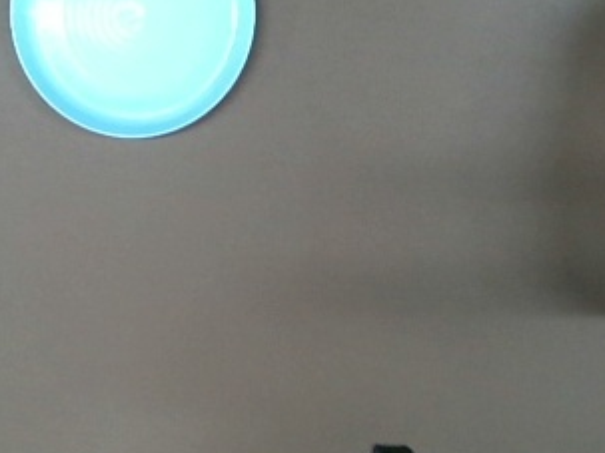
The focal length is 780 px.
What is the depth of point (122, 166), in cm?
61.5
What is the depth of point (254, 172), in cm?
61.1
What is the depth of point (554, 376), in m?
0.625
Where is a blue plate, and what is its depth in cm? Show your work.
Location: (134, 12)
Opposite edges: (8, 12), (256, 12)
Apparent size = 256 - 8 = 248 px
Physical size ≈ 18.7 cm
Depth = focal length * physical size / apparent size = 780 * 18.7 / 248 = 58.8 cm
